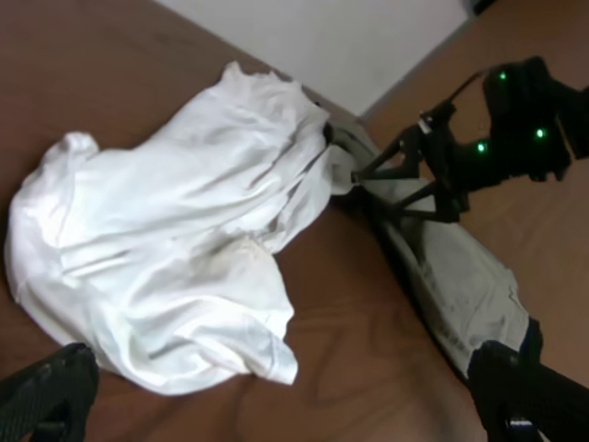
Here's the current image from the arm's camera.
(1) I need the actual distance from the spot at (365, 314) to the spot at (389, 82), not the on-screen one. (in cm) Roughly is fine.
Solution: 75 cm.
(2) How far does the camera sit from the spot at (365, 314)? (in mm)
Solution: 481 mm.
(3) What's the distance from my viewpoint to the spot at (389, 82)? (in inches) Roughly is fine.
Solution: 41 in.
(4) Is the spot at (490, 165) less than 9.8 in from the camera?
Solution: No.
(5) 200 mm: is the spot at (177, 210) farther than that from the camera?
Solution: Yes.
